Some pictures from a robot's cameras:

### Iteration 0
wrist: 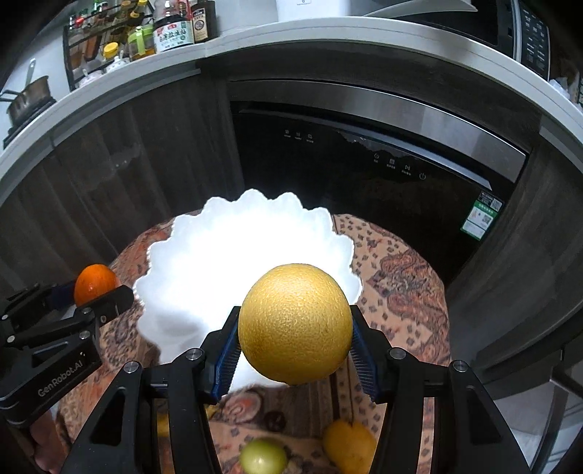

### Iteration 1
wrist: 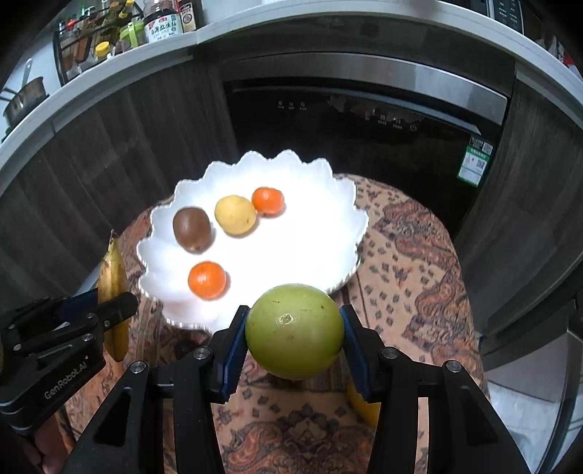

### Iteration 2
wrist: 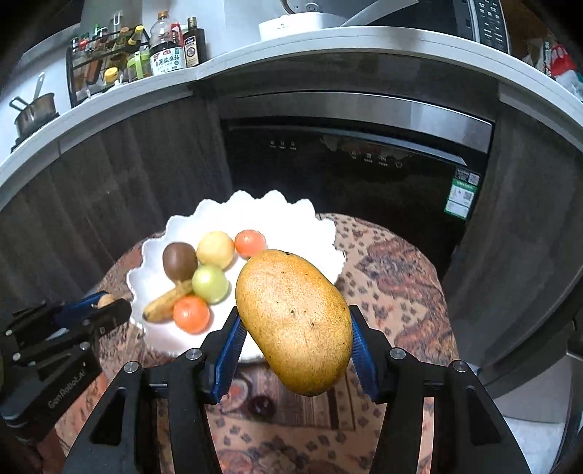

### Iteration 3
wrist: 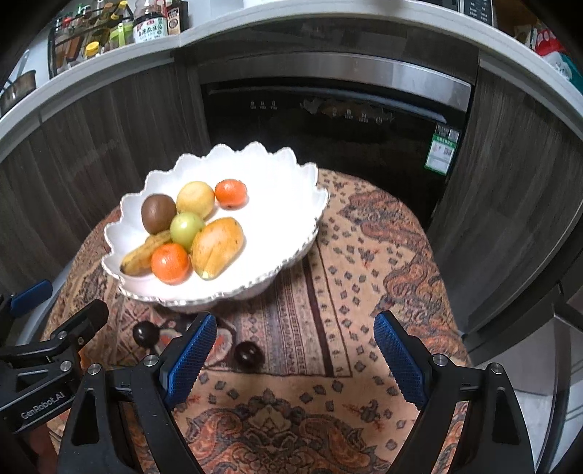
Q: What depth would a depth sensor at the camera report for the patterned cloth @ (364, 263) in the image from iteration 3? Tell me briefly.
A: Maybe 256 mm.
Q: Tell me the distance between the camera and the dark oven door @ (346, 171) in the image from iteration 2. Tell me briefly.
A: Looks like 404 mm.
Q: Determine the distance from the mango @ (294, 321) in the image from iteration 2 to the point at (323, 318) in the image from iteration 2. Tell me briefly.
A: Close to 12 mm.
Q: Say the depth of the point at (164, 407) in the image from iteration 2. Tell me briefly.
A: Roughly 177 mm.
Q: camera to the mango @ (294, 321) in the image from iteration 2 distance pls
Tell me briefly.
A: I'd estimate 91 mm.
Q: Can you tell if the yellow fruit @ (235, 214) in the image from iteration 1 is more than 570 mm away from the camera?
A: No.
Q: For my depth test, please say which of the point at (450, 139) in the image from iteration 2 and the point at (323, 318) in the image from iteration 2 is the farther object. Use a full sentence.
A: The farther one is the point at (450, 139) in the image from iteration 2.
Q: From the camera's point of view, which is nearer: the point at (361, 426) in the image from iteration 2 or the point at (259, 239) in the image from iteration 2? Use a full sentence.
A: The point at (361, 426) in the image from iteration 2 is closer to the camera.
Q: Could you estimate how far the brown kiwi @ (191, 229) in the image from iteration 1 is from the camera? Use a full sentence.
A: The camera is 275 mm from the brown kiwi @ (191, 229) in the image from iteration 1.
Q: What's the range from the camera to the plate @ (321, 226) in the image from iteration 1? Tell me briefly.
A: That's 295 mm.
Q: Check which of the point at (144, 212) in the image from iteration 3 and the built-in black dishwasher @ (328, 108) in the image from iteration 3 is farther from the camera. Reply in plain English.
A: The built-in black dishwasher @ (328, 108) in the image from iteration 3, I'd say.
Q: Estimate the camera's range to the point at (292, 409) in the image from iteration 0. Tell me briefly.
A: I'd estimate 208 mm.
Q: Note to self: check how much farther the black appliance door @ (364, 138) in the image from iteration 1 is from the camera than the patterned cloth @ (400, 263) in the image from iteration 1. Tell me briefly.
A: About 101 mm further away.
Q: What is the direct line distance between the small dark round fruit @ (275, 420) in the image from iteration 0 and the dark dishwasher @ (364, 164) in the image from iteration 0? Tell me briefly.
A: Roughly 404 mm.
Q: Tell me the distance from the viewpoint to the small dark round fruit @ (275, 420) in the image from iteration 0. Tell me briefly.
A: Depth: 200 mm.
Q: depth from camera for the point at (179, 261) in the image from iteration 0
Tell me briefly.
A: Approximately 305 mm.
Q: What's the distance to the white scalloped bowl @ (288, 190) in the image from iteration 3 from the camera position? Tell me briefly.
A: About 300 mm from the camera.
